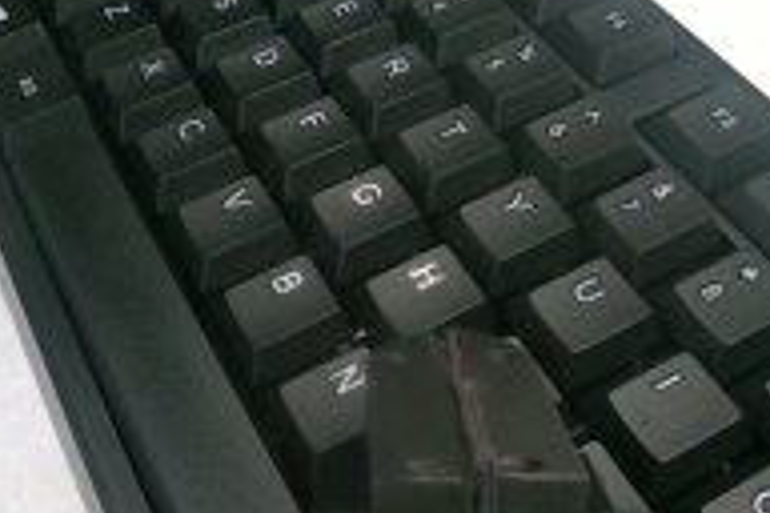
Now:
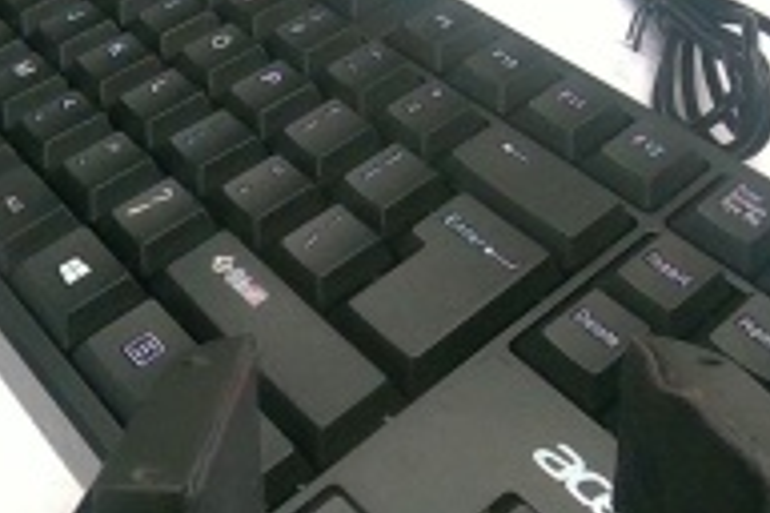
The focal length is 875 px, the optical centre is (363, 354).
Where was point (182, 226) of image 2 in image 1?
out of view
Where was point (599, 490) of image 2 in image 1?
out of view
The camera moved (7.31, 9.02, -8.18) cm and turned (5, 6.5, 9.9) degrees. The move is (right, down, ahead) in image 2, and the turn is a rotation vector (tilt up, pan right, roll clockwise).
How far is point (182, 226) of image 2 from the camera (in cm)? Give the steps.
Match in image 1: out of view, so can't triangulate
Estimated depth: about 16.2 cm
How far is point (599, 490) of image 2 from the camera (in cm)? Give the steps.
Match in image 1: out of view, so can't triangulate
Estimated depth: about 13.1 cm
